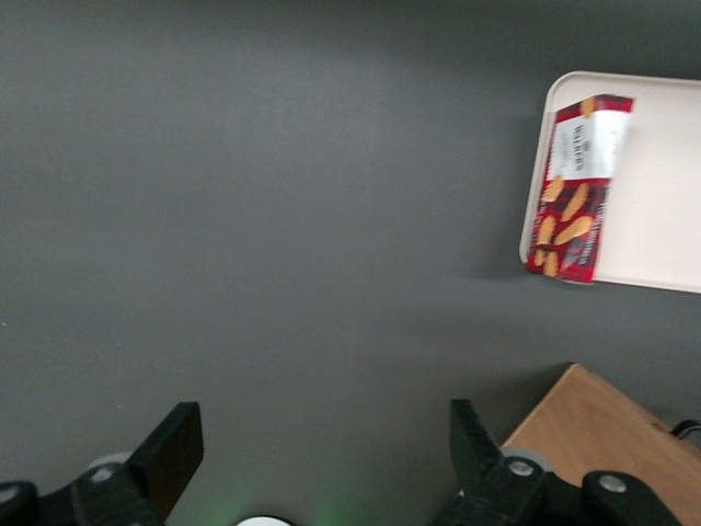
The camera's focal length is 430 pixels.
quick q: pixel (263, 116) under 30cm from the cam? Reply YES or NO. NO.
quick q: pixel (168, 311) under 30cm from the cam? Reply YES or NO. NO.
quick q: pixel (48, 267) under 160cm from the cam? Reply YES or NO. YES.
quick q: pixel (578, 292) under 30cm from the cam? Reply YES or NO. NO.
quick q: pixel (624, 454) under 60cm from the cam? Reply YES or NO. YES.
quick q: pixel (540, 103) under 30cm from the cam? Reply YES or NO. NO.
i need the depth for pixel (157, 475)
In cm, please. 11.5cm.
